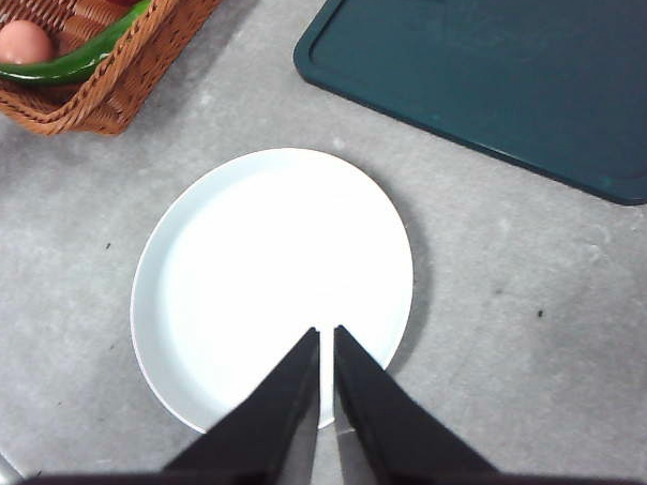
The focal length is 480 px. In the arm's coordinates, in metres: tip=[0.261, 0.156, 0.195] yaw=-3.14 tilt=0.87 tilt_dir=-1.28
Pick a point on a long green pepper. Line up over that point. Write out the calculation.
Long green pepper: at (72, 67)
Where the gripper would land: (420, 406)
Gap right in the picture ≈ -0.256 m
Gap up in the picture ≈ 0.260 m
Picture right, in the arm's axes = (cos(yaw), sin(yaw)) = (cos(-3.14), sin(-3.14)) = (-1.000, -0.002)
Picture up, in the arm's axes = (-sin(yaw), cos(yaw)) = (0.002, -1.000)
Move = gap right · picture right + gap up · picture up = -0.256 · (-1.000, -0.002) + 0.260 · (0.002, -1.000) = (0.257, -0.259) m
New position = tip + move = (0.261, 0.156) + (0.257, -0.259) = (0.518, -0.103) m
Length of the move = √(0.257² + (-0.259)²) = 0.365 m
Lined up before the move (within 0.02 m)? 0.365 ≥ 0.02, so no
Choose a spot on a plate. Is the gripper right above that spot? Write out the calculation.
Plate: at (284, 243)
Where the gripper would land: (420, 406)
Gap right in the picture ≈ -0.081 m
Gap up in the picture ≈ 0.102 m
Picture right, in the arm's axes = (cos(yaw), sin(yaw)) = (cos(-3.14), sin(-3.14)) = (-1.000, -0.002)
Picture up, in the arm's axes = (-sin(yaw), cos(yaw)) = (0.002, -1.000)
Move = gap right · picture right + gap up · picture up = -0.081 · (-1.000, -0.002) + 0.102 · (0.002, -1.000) = (0.081, -0.102) m
New position = tip + move = (0.261, 0.156) + (0.081, -0.102) = (0.342, 0.054) m
Length of the move = √(0.081² + (-0.102)²) = 0.130 m
Lined up (within 0.02 m)? 0.130 ≥ 0.02, so no
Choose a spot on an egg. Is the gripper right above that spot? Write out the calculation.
Egg: at (21, 43)
Where the gripper would land: (420, 406)
Gap right in the picture ≈ -0.307 m
Gap up in the picture ≈ 0.291 m
Picture right, in the arm's axes = (cos(yaw), sin(yaw)) = (cos(-3.14), sin(-3.14)) = (-1.000, -0.002)
Picture up, in the arm's axes = (-sin(yaw), cos(yaw)) = (0.002, -1.000)
Move = gap right · picture right + gap up · picture up = -0.307 · (-1.000, -0.002) + 0.291 · (0.002, -1.000) = (0.308, -0.290) m
New position = tip + move = (0.261, 0.156) + (0.308, -0.290) = (0.569, -0.134) m
Length of the move = √(0.308² + (-0.290)²) = 0.423 m
Lined up (within 0.02 m)? 0.423 ≥ 0.02, so no
